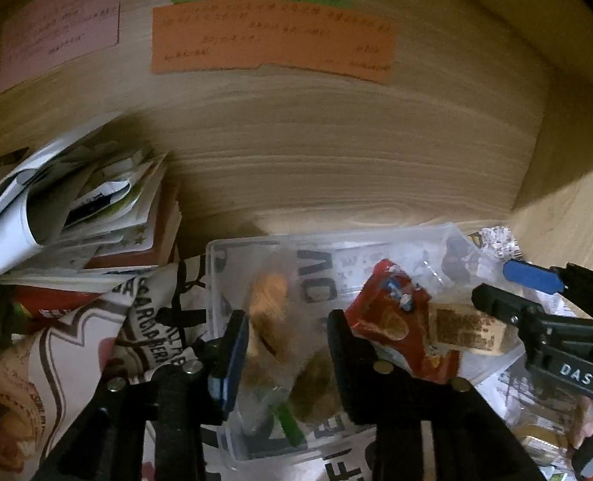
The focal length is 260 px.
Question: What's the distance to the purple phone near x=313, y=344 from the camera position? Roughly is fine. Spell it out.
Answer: purple phone not found

Question: Tell me how far into the scene the wooden back wall near x=332, y=154 sits, measured from the camera. Roughly is fine. Spell it out.
Answer: twenty-four centimetres

Question: is the red snack packet further away than 13 centimetres from cam
(Y/N)
Answer: Y

